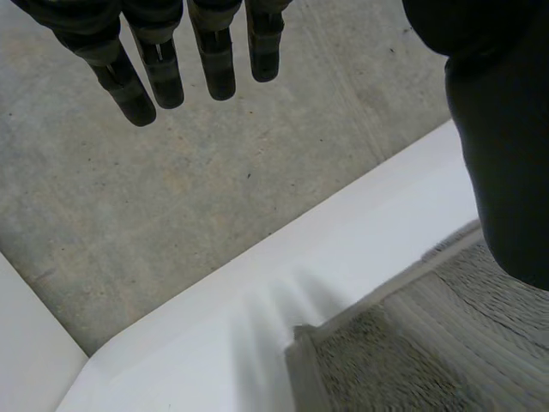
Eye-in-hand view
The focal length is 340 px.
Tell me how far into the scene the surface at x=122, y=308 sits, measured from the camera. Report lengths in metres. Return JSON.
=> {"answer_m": 0.52}
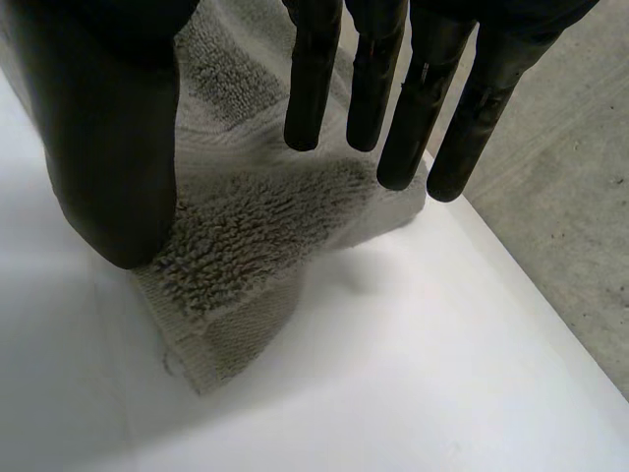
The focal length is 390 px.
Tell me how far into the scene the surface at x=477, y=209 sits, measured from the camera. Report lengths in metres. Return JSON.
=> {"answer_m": 0.57}
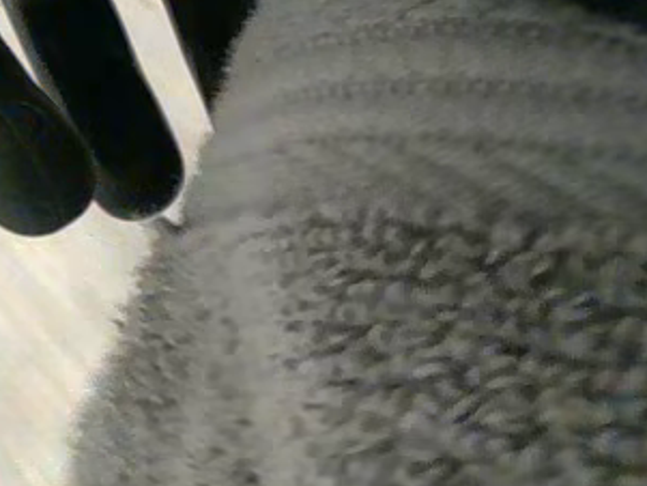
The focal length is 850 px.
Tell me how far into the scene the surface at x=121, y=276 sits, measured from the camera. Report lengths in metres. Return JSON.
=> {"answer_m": 0.57}
